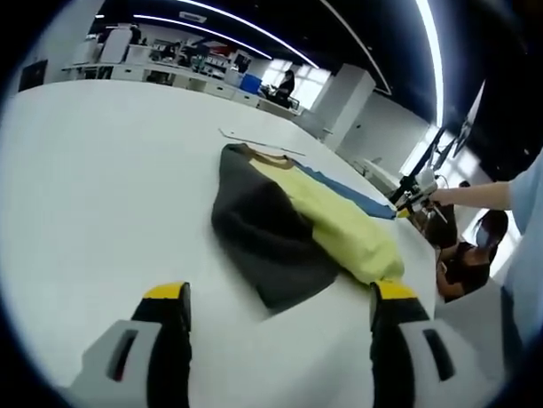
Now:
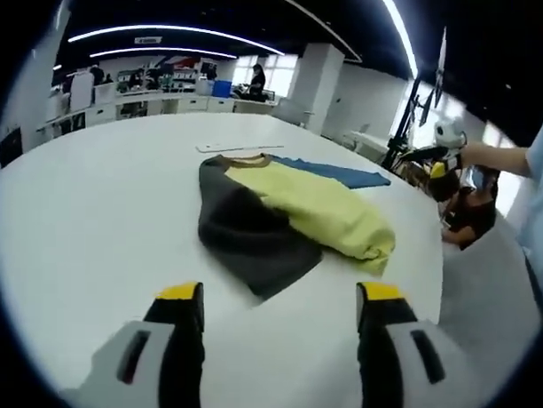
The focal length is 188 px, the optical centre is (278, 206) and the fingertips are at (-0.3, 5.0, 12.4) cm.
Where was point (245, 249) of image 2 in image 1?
[263, 251]
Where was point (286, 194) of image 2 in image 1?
[312, 203]
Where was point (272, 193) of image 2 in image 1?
[299, 198]
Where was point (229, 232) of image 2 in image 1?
[250, 228]
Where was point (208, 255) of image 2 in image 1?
[219, 248]
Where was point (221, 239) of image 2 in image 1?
[238, 234]
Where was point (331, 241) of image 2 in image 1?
[349, 263]
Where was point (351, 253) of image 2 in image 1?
[365, 280]
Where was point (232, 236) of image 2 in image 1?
[253, 233]
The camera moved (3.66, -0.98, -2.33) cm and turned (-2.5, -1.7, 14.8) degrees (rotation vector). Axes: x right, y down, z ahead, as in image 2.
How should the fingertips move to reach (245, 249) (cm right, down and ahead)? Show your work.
In image 1: (263, 251)
Lens distortion: small
With the camera's turn undone = (263, 251) rotated by (2.5, 1.7, -14.8) degrees = (279, 244)
Parallax in x = 279 − 245 = 34 px
Pixels from centre = 279 − 278 = 1 px
Depth = (focal length × move right − pixels from centre × move ahead) ÷ parallax = (188 × 3.66 − 1 × (-2.33)) ÷ 34 = (688.08 − (-2.33)) ÷ 34 = 690.41 ÷ 34 = 20.3 cm
Right of the camera ≈ -3.7 cm
Down from the camera ≈ 4.8 cm
Offset = (right, down, depth) − fingertips = (-3.7, 4.8, 20.3) − (-0.3, 5.0, 12.4) = (-3.4, -0.2, 7.9) cm
Between the fingers? no
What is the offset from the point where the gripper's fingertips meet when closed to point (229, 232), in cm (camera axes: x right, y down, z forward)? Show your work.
In image 1: (250, 228)
Lens distortion: small
With the camera's turn undone = (250, 228) rotated by (2.5, 1.7, -14.8) degrees = (261, 225)
Parallax in x = 261 − 229 = 32 px
Pixels from centre = 261 − 278 = -17 px
Depth = (focal length × move right − pixels from centre × move ahead) ÷ parallax = (188 × 3.66 − (-17) × (-2.33)) ÷ 32 = (688.08 − 39.61) ÷ 32 = 648.47 ÷ 32 = 20.3 cm
Right of the camera ≈ -5.5 cm
Down from the camera ≈ 2.9 cm
Offset = (right, down, depth) − fingertips = (-5.5, 2.9, 20.3) − (-0.3, 5.0, 12.4) = (-5.2, -2.1, 7.9) cm
Between the fingers? no
